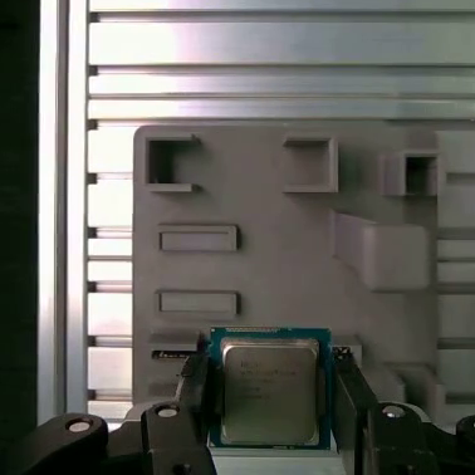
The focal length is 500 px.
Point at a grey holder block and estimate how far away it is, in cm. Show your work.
Location: (387, 255)
Endpoints: (373, 291), (385, 225)
Size in the image = sqrt((385 - 373)**2 + (291 - 225)**2) = 67 px
Real size ~ 2.9 cm
Distance = focal length * real size / size in the image = 500 * 2.9 / 67 = 21.6 cm
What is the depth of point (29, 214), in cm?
122.8
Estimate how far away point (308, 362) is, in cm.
14.9
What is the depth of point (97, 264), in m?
0.368
